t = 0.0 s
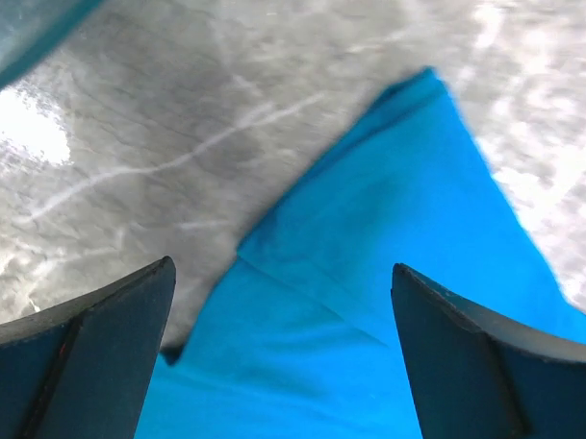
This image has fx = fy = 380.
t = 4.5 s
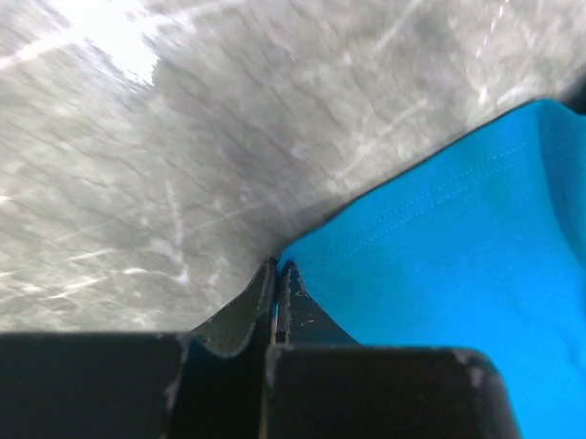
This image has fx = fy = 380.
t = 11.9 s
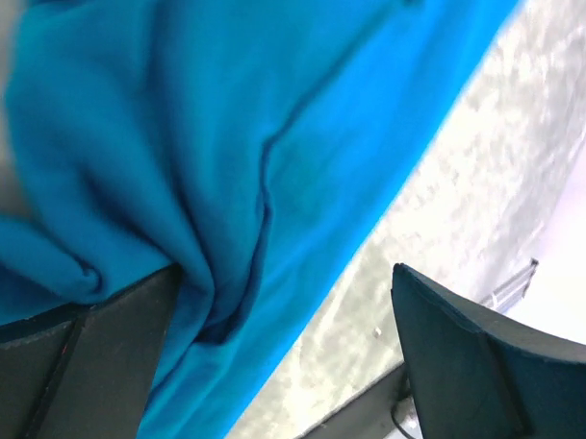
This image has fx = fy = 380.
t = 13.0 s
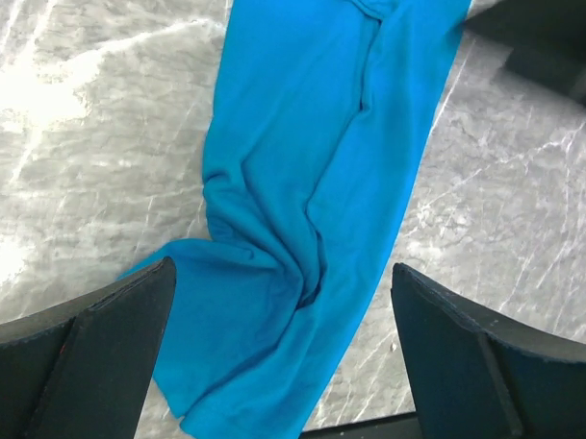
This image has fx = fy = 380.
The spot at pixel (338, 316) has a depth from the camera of 322 mm.
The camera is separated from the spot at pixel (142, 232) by 249 mm.
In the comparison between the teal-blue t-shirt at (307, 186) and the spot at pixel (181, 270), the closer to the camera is the spot at pixel (181, 270).
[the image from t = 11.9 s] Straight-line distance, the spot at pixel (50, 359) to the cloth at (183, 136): 74 mm.
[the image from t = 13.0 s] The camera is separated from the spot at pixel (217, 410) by 279 mm.
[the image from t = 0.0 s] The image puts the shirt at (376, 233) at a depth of 205 mm.
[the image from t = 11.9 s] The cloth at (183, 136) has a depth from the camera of 123 mm.
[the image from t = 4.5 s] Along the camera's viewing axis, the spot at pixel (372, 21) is 112 mm out.
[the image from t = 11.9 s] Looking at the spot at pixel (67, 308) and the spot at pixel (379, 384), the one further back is the spot at pixel (379, 384).
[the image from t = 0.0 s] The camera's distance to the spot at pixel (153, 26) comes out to 133 mm.
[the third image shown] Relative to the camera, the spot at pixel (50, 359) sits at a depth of 74 mm.
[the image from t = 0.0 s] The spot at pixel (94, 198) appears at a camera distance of 153 mm.
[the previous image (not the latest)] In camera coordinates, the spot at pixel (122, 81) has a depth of 111 mm.
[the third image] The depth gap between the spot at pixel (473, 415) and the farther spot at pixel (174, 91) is 39 mm.
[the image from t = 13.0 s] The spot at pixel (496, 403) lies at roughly 69 mm from the camera.
